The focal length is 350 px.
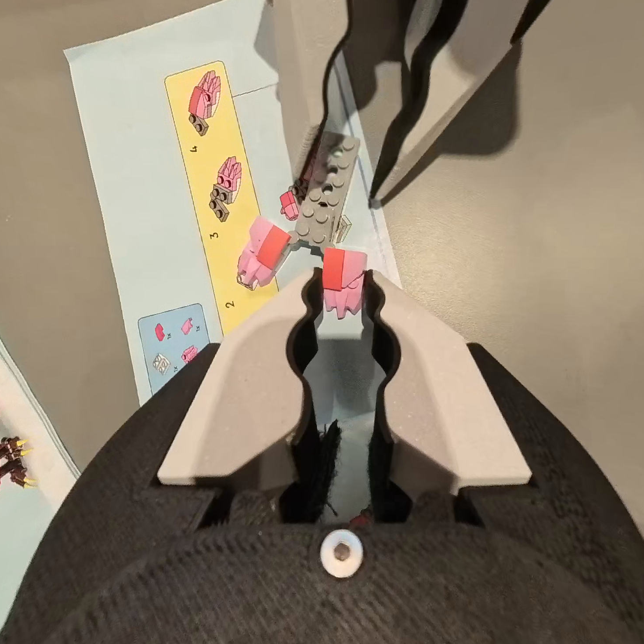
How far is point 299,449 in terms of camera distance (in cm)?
7.1

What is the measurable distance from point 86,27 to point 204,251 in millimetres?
123

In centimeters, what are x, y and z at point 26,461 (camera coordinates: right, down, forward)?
(-13.6, 6.4, 17.7)

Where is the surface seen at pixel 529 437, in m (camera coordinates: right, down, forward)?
(0.042, 0.023, 0.069)

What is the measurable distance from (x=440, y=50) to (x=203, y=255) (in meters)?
0.121

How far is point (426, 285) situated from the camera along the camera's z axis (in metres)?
0.150

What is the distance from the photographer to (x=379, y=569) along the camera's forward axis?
0.162 ft

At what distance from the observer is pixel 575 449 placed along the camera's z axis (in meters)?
0.066

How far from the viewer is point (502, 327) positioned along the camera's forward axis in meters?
0.145

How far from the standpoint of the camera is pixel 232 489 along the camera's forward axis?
0.213 ft

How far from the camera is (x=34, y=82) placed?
177 mm

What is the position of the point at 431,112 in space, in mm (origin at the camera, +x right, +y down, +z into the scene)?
(37, -71, 114)

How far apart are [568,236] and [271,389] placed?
0.139 meters

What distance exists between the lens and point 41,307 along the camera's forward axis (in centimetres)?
17.7

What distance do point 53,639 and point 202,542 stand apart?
1.8cm

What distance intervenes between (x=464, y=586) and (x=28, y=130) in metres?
0.242

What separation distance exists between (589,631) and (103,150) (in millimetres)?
221

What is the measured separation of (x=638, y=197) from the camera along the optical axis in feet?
0.447
